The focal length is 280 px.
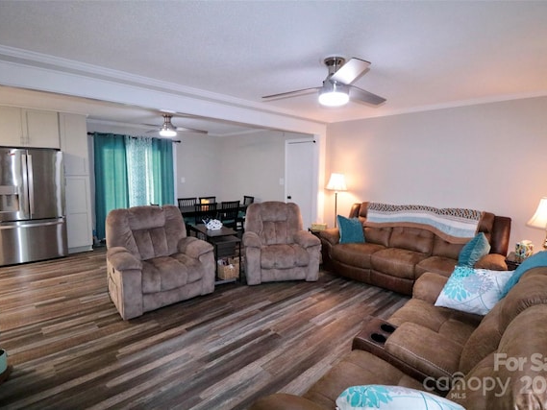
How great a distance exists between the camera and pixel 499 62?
2364 millimetres

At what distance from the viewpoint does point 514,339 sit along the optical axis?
0.91 meters

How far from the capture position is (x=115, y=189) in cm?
597

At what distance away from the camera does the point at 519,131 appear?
10.6 ft

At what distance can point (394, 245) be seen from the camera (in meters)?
3.91

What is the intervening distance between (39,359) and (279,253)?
8.16ft

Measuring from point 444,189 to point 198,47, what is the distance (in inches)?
141

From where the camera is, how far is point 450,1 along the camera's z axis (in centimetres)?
156

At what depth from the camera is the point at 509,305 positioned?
126 centimetres

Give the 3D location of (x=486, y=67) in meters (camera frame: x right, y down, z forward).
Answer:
(1.93, -1.24, 2.47)

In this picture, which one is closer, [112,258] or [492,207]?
[112,258]

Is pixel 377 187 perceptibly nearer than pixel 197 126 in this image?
Yes

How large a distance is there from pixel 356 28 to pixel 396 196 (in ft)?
10.1

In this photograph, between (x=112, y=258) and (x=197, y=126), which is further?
(x=197, y=126)

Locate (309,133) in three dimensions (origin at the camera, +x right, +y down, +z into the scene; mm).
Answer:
(662, -1300, 5151)

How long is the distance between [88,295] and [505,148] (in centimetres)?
535

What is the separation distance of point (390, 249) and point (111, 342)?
3.31 metres

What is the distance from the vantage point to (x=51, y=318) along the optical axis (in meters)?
2.96

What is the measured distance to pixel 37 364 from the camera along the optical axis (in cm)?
228

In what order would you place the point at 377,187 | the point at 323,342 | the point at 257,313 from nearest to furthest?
1. the point at 323,342
2. the point at 257,313
3. the point at 377,187

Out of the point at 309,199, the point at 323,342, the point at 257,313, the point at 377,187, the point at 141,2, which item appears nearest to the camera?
the point at 141,2

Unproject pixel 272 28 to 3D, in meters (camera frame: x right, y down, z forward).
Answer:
(0.00, -1.20, 1.93)

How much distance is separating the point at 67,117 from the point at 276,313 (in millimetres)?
4733
